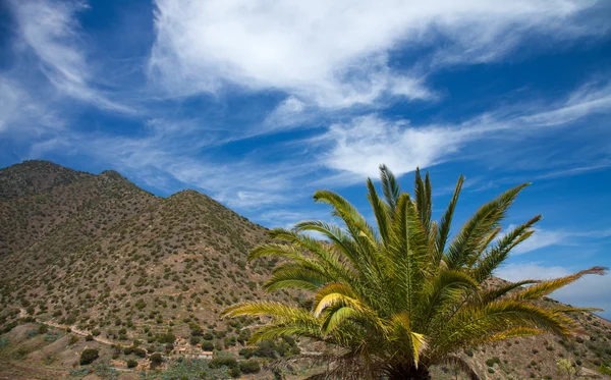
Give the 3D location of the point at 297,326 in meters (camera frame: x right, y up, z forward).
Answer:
(-0.19, -3.48, 9.96)

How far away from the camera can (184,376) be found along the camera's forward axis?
28.1 m

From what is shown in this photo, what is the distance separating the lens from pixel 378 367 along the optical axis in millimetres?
10344

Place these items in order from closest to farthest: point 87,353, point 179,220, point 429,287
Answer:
point 429,287
point 87,353
point 179,220

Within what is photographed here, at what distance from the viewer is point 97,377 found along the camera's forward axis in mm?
27062

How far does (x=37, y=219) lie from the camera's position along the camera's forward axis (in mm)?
78438

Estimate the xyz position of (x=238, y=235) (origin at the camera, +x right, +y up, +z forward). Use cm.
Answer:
(-1062, -730, 6225)

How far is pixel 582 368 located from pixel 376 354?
3520 cm

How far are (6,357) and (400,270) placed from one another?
36.5m

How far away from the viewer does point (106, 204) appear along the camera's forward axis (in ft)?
262

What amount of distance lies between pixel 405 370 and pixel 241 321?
116ft

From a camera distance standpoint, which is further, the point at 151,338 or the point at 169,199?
the point at 169,199

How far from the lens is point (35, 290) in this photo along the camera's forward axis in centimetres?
4950

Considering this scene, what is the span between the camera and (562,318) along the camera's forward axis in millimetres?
8516

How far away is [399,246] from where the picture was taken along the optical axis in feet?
29.2

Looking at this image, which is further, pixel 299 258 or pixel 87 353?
pixel 87 353

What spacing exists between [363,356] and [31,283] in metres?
57.6

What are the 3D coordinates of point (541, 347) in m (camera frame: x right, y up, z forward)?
(23.44, -15.69, 38.88)

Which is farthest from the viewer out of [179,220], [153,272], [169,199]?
[169,199]

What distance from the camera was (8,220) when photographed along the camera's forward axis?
7562 cm

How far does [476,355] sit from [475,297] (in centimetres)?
3430

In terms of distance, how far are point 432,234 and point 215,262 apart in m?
41.9

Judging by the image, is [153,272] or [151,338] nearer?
[151,338]
